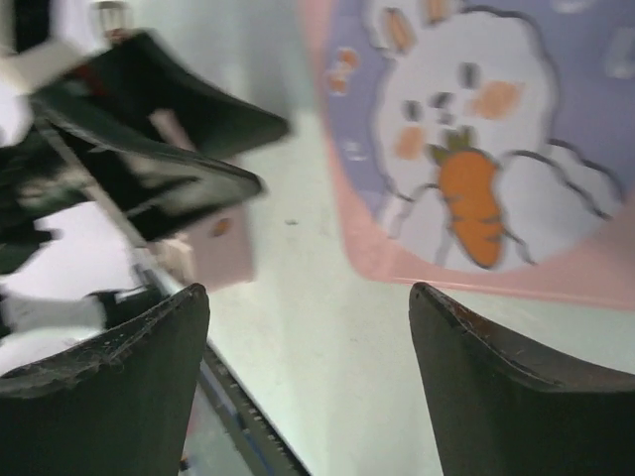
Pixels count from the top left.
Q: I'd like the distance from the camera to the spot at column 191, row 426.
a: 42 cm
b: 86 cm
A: b
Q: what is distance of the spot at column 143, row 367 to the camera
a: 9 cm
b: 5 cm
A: a
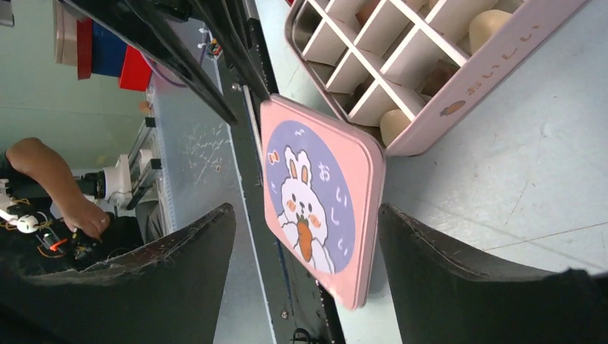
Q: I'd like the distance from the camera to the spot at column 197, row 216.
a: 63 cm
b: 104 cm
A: a
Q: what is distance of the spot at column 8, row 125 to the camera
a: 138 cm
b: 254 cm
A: a
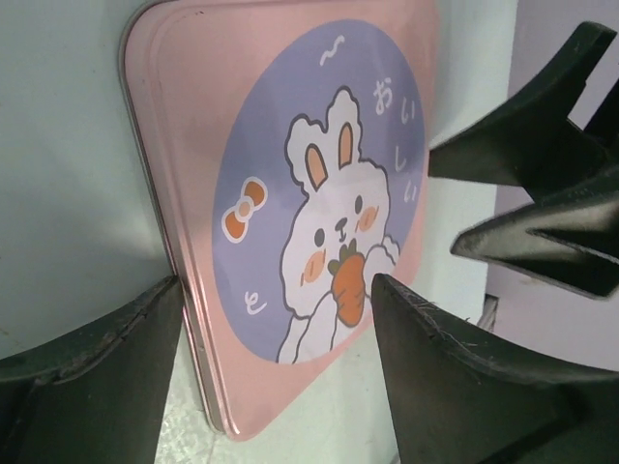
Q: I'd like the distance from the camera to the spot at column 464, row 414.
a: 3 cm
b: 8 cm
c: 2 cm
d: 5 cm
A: b
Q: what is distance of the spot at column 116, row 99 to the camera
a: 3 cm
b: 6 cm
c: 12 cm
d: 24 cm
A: c
